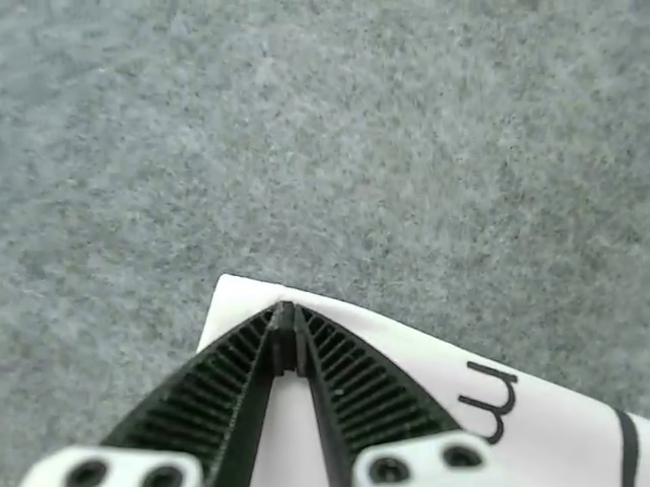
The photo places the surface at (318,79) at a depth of 13.7 cm.
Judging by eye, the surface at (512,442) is 11.9 cm from the camera.
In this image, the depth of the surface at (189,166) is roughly 13.3 cm.
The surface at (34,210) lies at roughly 13.1 cm from the camera.
